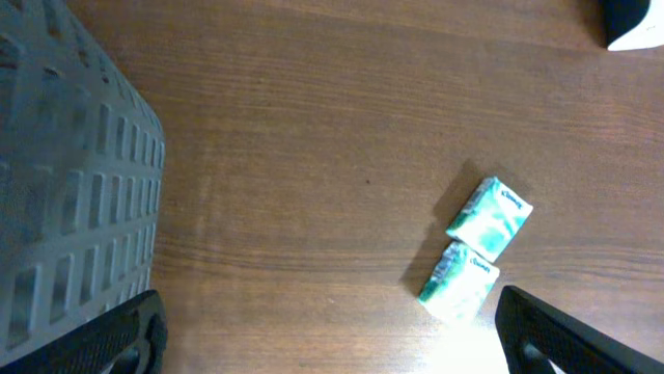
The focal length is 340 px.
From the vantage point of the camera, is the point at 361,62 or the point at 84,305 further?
the point at 361,62

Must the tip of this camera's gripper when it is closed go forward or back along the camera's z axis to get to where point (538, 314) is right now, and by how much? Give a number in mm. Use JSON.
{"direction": "back", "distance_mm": 18}

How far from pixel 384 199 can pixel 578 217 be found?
23.8 centimetres

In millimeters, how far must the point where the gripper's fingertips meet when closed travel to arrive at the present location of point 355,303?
272

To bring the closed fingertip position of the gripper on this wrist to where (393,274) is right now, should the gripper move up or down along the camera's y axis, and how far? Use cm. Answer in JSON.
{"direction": "down", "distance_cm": 5.9}

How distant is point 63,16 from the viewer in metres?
0.134

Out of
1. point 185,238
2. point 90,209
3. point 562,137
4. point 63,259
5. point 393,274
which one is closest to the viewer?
point 63,259

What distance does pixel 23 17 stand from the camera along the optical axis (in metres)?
0.107

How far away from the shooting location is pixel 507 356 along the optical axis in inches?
3.49

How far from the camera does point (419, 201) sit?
0.365 meters

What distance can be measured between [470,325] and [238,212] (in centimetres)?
28.0

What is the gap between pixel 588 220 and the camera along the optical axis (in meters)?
0.395

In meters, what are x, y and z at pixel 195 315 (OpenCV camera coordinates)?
(-0.135, 0.125, 0.328)

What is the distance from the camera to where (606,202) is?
0.399 m

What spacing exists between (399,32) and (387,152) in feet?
0.434

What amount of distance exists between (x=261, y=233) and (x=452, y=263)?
197 millimetres

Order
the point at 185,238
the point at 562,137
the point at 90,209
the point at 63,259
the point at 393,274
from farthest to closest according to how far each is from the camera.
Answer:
the point at 562,137 > the point at 393,274 > the point at 185,238 > the point at 90,209 > the point at 63,259

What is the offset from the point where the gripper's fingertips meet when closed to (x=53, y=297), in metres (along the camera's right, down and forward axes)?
(-0.114, 0.011, 0.042)

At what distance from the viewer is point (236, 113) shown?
1.112ft

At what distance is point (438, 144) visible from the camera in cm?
37.0

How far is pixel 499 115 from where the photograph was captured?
38.1 centimetres

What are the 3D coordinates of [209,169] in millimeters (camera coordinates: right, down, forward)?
(-123, -18, 334)

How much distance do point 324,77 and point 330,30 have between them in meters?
0.051

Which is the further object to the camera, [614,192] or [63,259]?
[614,192]

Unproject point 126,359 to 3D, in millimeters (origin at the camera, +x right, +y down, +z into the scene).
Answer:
(-52, 43, 84)

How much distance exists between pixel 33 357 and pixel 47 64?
0.105 m
